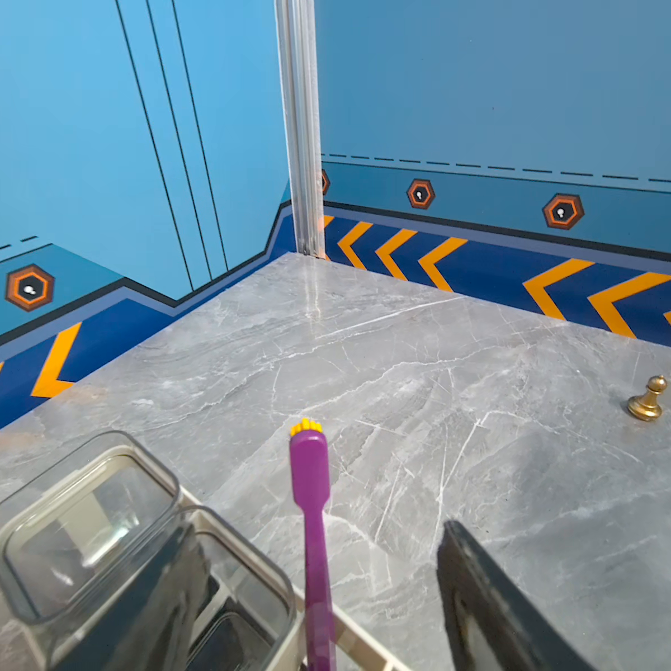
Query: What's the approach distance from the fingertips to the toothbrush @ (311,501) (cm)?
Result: The along-axis distance from the fingertips to the toothbrush @ (311,501) works out to 2 cm.
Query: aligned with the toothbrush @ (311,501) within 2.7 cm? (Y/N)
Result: Y
